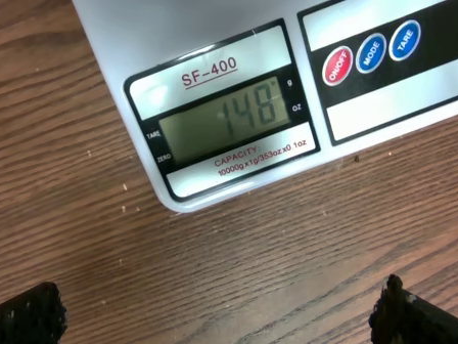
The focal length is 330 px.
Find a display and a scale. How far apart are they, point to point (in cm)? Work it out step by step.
Display: at (208, 128), depth ≈ 13.9 cm
Scale: at (262, 86), depth ≈ 13.5 cm
Offset across the image ≈ 2.8 cm
Depth offset = 13.9 - 13.5 = 0.4 cm
Total distance = √(offset across the image² + depth offset²) = √(2.8² + 0.4²) = 2.8 cm
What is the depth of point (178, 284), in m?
0.170
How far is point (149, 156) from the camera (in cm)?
14.0
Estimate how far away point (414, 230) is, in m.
0.169
